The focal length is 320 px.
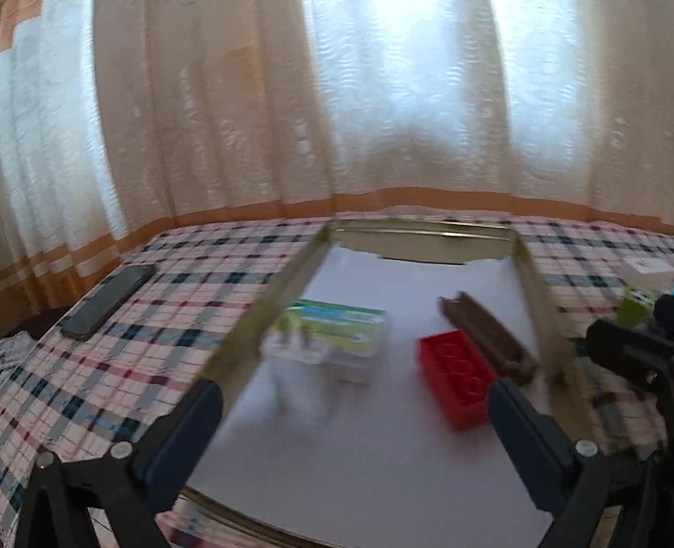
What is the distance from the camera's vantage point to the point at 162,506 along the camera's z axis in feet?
0.181

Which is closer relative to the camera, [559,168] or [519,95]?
[519,95]

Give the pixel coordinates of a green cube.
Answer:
[637,304]

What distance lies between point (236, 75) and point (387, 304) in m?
0.409

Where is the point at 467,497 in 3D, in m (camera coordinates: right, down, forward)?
(0.064, 0.111, 0.120)

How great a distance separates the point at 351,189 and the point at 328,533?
0.447 meters

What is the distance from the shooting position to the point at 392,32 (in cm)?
36.5

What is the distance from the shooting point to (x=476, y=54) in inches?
12.84

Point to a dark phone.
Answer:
(109, 301)

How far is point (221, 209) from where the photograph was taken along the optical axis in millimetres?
544

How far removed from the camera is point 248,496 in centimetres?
13.3

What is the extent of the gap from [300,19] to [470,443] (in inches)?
19.79

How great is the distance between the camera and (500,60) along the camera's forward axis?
325 mm

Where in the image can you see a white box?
(647,270)

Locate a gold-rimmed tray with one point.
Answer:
(279,293)

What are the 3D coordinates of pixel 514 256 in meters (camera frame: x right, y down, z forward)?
(0.174, -0.019, 0.279)

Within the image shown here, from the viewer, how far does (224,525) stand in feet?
0.394

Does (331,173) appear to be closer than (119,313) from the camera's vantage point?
No

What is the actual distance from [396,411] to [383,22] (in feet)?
1.599

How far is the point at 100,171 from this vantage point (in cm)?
47.5

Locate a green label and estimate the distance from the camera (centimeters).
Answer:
(342, 335), 20.5 centimeters

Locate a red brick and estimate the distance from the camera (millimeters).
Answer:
[459,385], 163 millimeters
